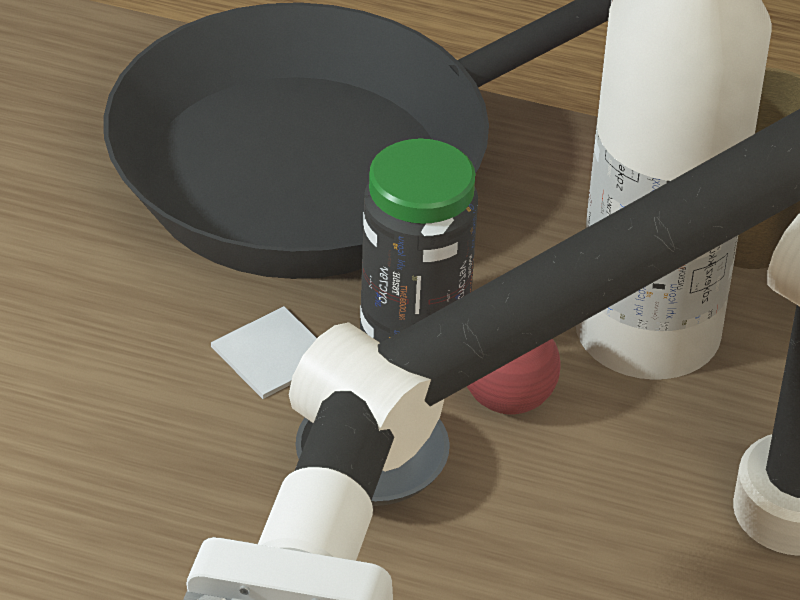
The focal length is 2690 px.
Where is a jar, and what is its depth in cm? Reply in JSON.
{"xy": [416, 234], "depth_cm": 150.0}
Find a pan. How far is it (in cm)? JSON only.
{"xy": [297, 123], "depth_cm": 173.5}
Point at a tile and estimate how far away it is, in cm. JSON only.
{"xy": [266, 351], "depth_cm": 158.4}
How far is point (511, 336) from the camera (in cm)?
131.4
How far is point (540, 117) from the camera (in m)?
1.754
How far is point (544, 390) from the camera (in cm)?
153.2
